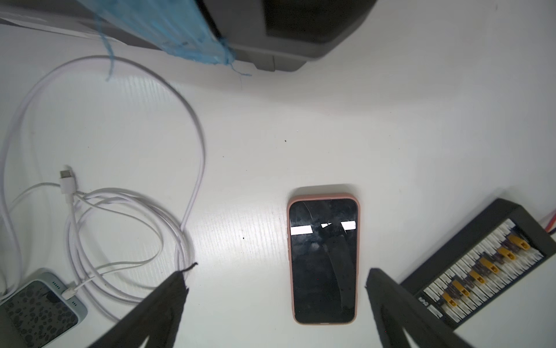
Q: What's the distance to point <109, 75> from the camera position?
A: approximately 18.9cm
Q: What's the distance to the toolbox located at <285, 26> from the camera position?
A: approximately 7.4cm
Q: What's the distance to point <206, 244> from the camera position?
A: approximately 22.3cm
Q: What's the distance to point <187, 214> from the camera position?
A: approximately 21.5cm
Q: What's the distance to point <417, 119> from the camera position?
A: approximately 19.0cm
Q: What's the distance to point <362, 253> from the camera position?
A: approximately 22.1cm
